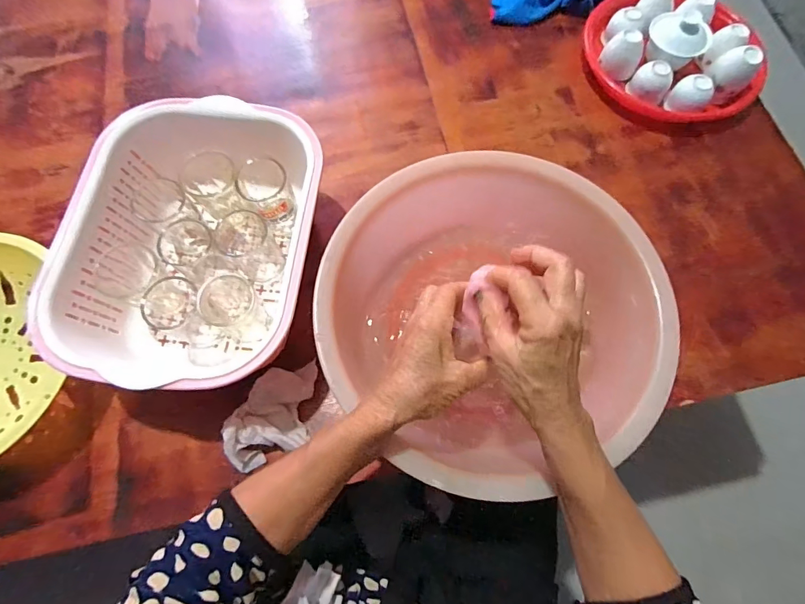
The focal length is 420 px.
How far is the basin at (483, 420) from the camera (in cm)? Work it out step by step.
Endpoints: (313, 325), (679, 325)
True size ≈ 38.3 cm
Size in the image = 679 - 313 = 366 px
Depth = focal length * true size / size in the image = 420 * 38.3 / 366 = 44.0 cm
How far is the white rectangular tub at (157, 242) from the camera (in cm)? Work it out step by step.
Endpoints: (36, 277), (302, 275)
True size ≈ 29.0 cm
Size in the image = sqrt((302 - 36)^2 + (277 - 275)^2) = 266 px
Depth = focal length * true size / size in the image = 420 * 29.0 / 266 = 45.8 cm
